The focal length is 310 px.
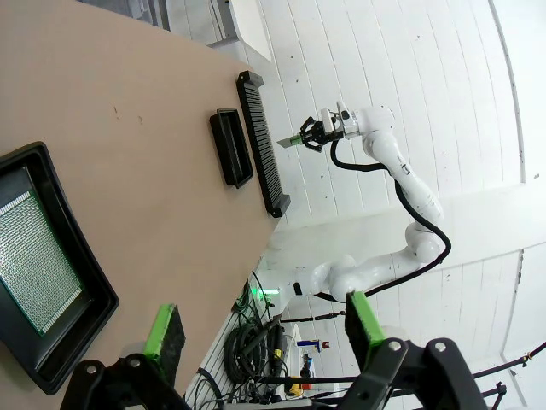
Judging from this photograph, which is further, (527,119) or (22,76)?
(527,119)

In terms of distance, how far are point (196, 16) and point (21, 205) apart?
7.730 feet

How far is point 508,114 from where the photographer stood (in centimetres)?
168.4

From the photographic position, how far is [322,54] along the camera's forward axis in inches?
76.85

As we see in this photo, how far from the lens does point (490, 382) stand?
1.954 meters

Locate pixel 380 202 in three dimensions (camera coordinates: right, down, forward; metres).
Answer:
(0.767, -0.051, 2.079)

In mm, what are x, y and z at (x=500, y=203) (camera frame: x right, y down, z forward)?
(1639, -40, 1788)

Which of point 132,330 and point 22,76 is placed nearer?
point 22,76

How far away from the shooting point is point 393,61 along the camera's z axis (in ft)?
6.038

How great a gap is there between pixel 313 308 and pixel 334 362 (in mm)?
698

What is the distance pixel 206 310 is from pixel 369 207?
1.780 m

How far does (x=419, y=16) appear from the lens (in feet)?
5.517

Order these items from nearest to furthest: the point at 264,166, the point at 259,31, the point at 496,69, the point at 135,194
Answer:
the point at 135,194, the point at 264,166, the point at 259,31, the point at 496,69

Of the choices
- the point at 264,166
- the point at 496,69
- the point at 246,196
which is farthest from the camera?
the point at 496,69

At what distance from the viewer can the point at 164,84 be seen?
0.503m

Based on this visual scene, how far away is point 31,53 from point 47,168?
142 mm

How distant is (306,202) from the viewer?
222.2 cm

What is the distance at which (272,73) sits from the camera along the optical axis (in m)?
2.075

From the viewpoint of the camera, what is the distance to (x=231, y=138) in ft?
2.460

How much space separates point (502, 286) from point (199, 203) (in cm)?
255.6

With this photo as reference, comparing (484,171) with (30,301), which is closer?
(30,301)

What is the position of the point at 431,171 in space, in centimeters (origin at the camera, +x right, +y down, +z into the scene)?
(112.7, -26.8, 197.4)

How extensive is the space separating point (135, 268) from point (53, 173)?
0.179 m
